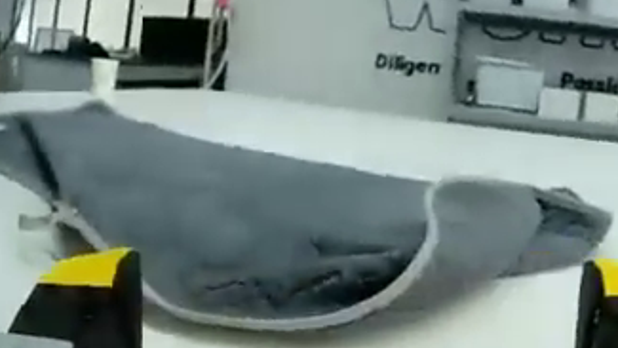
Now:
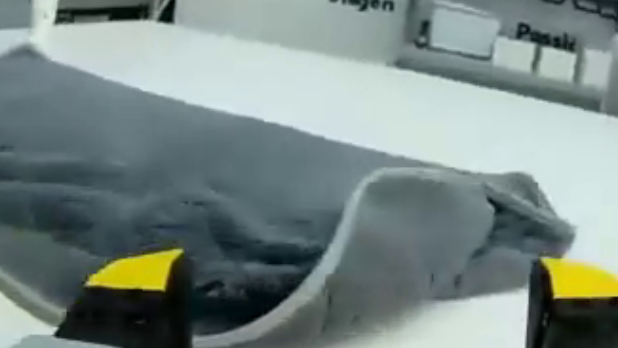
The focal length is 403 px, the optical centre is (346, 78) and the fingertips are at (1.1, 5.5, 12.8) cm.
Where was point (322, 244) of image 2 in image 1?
[414, 238]
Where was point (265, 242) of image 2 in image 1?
[358, 241]
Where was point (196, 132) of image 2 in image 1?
[270, 170]
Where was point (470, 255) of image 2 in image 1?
[517, 245]
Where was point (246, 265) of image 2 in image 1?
[353, 257]
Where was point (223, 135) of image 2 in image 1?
[291, 171]
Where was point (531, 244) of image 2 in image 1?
[573, 229]
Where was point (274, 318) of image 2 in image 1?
[378, 300]
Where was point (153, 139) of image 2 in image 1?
[230, 175]
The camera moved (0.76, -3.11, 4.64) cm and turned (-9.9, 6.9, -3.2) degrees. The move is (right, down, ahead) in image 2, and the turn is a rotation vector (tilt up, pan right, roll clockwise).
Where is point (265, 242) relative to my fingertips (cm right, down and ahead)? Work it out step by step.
In image 1: (358, 241)
Lens distortion: large, but it mostly cancels out here
Corrected for the turn = (358, 241) rotated by (9.9, -6.9, 3.2) degrees = (303, 164)
Disparity in y = 164 - 242 = -78 px
Pixels from centre = 164 - 78 = 86 px
Depth = (focal length * move down - pixels from centre * move ahead) / disparity = (403 * (-3.11) - 86 * 4.64) / (-78) = (-1253.33 - 399.04) / (-78) = -1652.37 / (-78) = 21.2 cm
Right of the camera: about -4.6 cm
Down from the camera: about 9.3 cm
From the fingertips = (right, down, depth) - fingertips = (-4.6, 9.3, 21.2) - (1.1, 5.5, 12.8) = (-5.7, 3.8, 8.4) cm
Is that point where the fingertips would close? no
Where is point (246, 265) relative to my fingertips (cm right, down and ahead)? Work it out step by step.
In image 1: (353, 257)
Lens distortion: large, but it mostly cancels out here
Corrected for the turn = (353, 257) rotated by (9.9, -6.9, 3.2) degrees = (298, 178)
Disparity in y = 178 - 265 = -87 px
Pixels from centre = 178 - 78 = 100 px
Depth = (focal length * move down - pixels from centre * move ahead) / disparity = (403 * (-3.11) - 100 * 4.64) / (-87) = (-1253.33 - 464) / (-87) = -1717.33 / (-87) = 19.7 cm
Right of the camera: about -5.4 cm
Down from the camera: about 10.1 cm
From the fingertips = (right, down, depth) - fingertips = (-5.4, 10.1, 19.7) - (1.1, 5.5, 12.8) = (-6.5, 4.6, 6.9) cm
Is that point where the fingertips would close? no
